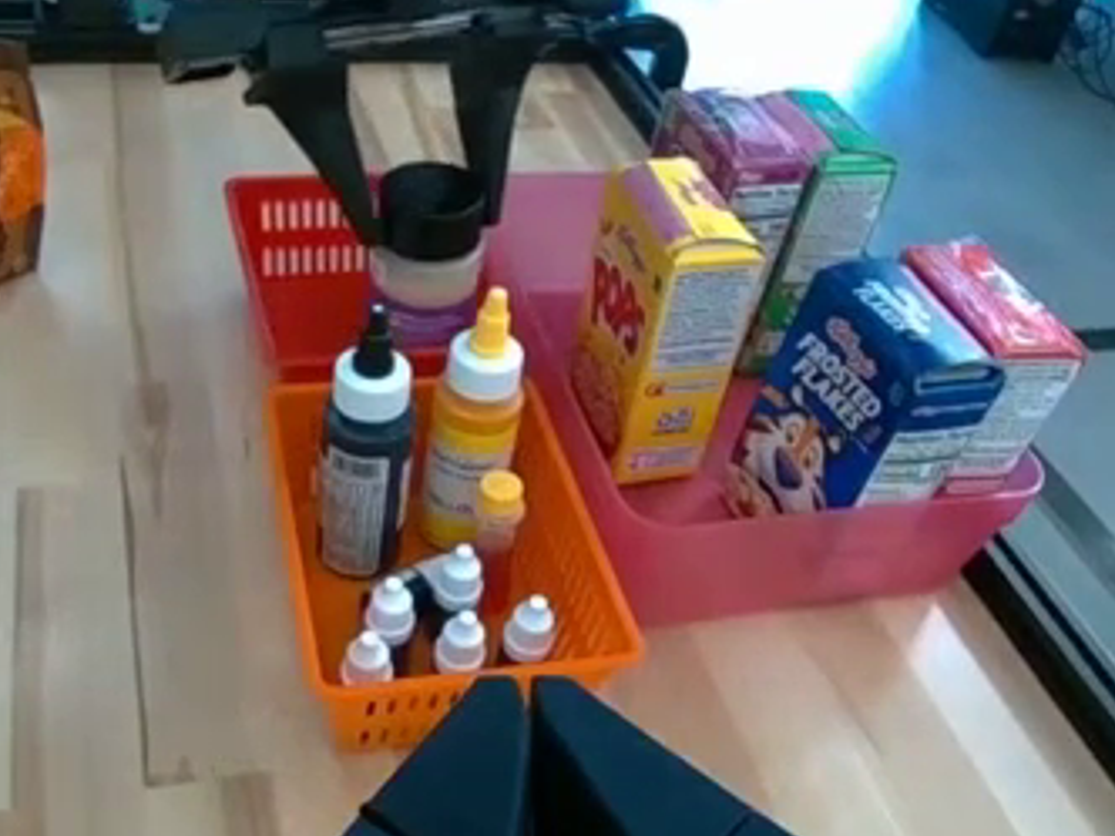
**The blue carton at pixel 878,391 is where the orange tray at pixel 387,716 has to end up. Which way does it move, left or right?**
Right

**Quick check: is the blue carton at pixel 878,391 more than 40 millimeters wide? Write 1 for yes and 0 for no.**
1

**Moving the blue carton at pixel 878,391 toward the orange tray at pixel 387,716: up or down, as seen in the picture?**
Down

